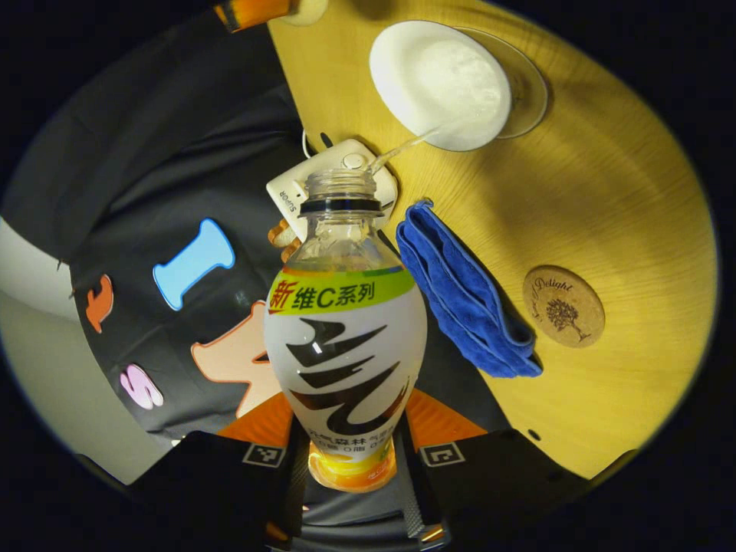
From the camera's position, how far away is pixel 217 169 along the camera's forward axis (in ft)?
1.848

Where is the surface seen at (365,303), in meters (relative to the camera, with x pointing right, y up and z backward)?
(-0.001, -0.009, -0.072)

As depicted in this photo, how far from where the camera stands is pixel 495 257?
236mm

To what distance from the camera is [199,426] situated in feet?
1.550

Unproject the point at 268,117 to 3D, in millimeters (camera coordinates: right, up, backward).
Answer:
(-287, 545, -548)

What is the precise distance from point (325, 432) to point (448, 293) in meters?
0.296

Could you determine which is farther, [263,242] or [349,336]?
[263,242]

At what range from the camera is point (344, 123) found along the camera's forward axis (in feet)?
1.067

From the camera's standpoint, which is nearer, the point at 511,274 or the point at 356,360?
the point at 356,360

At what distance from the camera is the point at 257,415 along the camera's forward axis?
0.086 meters

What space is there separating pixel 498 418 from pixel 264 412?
28.30 inches

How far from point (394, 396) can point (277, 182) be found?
1.030 ft

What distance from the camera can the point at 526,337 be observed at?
249 millimetres

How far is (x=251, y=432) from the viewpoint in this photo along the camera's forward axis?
72 mm

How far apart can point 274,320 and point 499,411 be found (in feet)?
2.412

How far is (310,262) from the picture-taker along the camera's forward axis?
0.080m

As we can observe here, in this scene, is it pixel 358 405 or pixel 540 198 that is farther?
pixel 540 198
